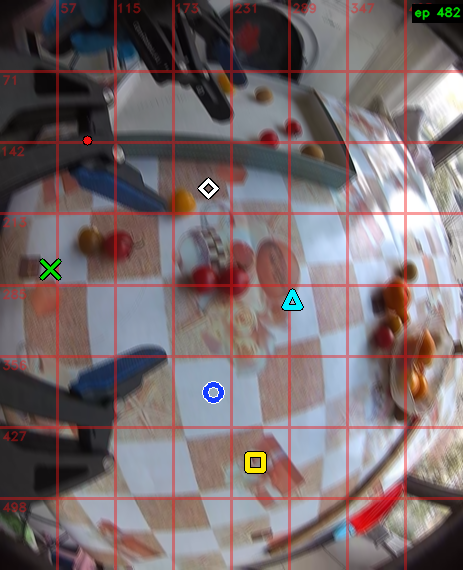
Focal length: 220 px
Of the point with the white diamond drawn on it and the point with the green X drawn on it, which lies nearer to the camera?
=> The point with the green X drawn on it, by the look of it.
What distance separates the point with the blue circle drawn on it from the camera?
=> Somewhere near 151 millimeters.
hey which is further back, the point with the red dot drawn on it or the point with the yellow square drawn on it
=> The more distant is the point with the yellow square drawn on it.
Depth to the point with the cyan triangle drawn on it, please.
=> It's roughly 179 millimeters from the lens.
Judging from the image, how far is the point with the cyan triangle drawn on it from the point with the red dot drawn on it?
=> I'd say 177 millimeters.
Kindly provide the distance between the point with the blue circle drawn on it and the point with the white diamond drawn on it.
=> My estimate is 174 millimeters.
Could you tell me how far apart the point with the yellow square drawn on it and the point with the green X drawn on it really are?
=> roughly 241 millimeters
